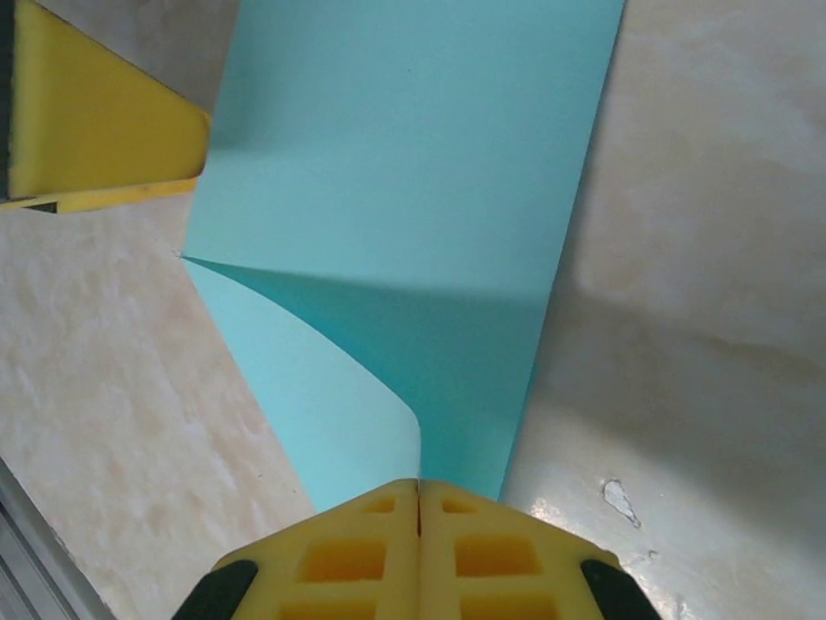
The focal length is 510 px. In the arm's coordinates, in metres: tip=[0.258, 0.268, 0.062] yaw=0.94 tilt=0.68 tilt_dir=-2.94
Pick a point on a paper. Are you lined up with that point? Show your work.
Paper: pixel (389, 184)
Spot straight below the gripper: (511, 445)
Gap right in the image ~ -0.032 m
Gap up in the image ~ 0.071 m
Image right, in the arm's axes = (cos(yaw), sin(yaw)) = (cos(0.94), sin(0.94)) = (0.590, 0.808)
Image up, in the arm's axes = (-sin(yaw), cos(yaw)) = (-0.808, 0.590)
Move = gap right * image right + gap up * image up = -0.032 * (0.590, 0.808) + 0.071 * (-0.808, 0.590) = (-0.076, 0.016) m
Goal = tip + move = (0.258, 0.268) + (-0.076, 0.016) = (0.182, 0.284) m
Distance to move = sqrt((-0.076)**2 + 0.016**2) = 0.078 m
Lined up (within 0.02 m)? 0.078 >= 0.02, so no
